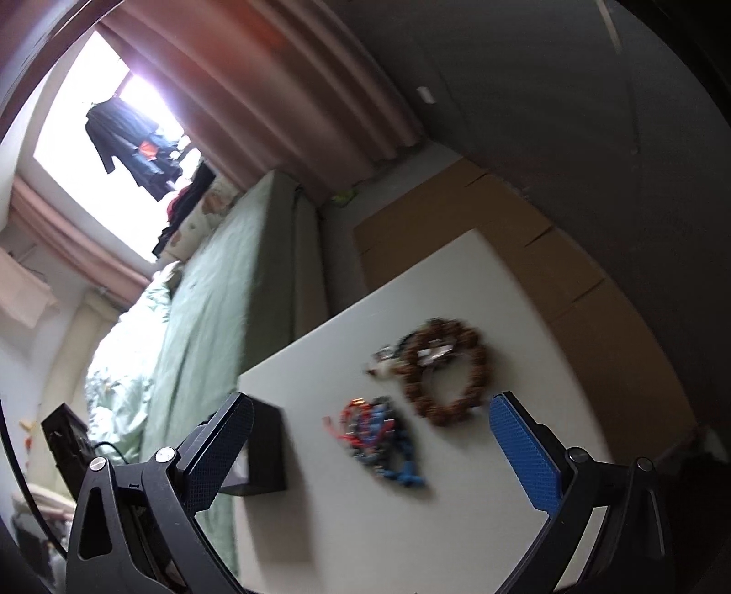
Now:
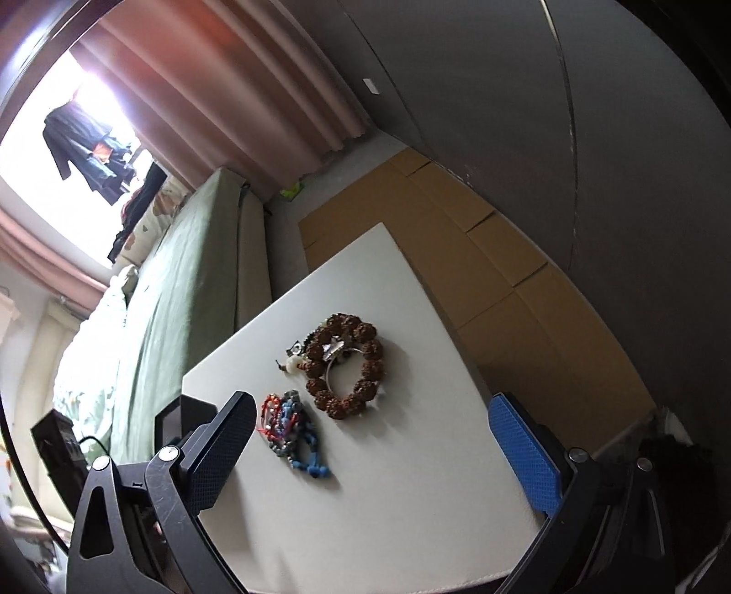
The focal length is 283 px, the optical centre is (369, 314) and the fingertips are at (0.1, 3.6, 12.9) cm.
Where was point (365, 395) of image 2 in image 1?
[471, 402]
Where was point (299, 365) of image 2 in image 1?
[397, 369]
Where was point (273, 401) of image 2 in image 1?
[359, 406]
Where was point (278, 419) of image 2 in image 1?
[366, 425]
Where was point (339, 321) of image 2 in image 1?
[442, 325]
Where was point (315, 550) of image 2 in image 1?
[397, 563]
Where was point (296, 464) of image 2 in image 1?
[386, 473]
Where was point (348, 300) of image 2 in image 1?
[446, 304]
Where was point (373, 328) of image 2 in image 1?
[478, 334]
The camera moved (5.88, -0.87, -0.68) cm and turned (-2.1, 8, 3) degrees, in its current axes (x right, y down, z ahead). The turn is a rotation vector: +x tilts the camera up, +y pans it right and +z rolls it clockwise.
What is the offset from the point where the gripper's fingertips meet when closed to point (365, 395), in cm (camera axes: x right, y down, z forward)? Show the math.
In image 1: (471, 402)
Lens distortion: too large to triangulate
Depth by eye: about 21.7 cm
Right of the camera: about -0.4 cm
Down from the camera: about 6.4 cm
From the fingertips = (right, down, depth) - fingertips = (-0.4, 6.4, 21.7) - (0.1, 3.6, 12.9) = (-0.5, 2.8, 8.8) cm
Would the fingertips close on that exact spot? no
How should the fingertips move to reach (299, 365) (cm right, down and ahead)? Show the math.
In image 1: (397, 369)
Lens distortion: small
Corrected for the turn = (397, 369) rotated by (2.1, -8, -3) degrees = (360, 358)
Shift in x = 360 - 299 = 61 px
Pixels from centre = 360 - 369 = -9 px
Depth = (focal length * move right - pixels from centre * move ahead) / shift = (283 * 5.88 - (-9) * (-0.68)) / 61 = (1664.04 - 6.12) / 61 = 1657.92 / 61 = 27.2 cm
Right of the camera: about -7.0 cm
Down from the camera: about 5.0 cm
From the fingertips = (right, down, depth) - fingertips = (-7.0, 5.0, 27.2) - (0.1, 3.6, 12.9) = (-7.1, 1.4, 14.3) cm
Would the fingertips close on that exact spot? no
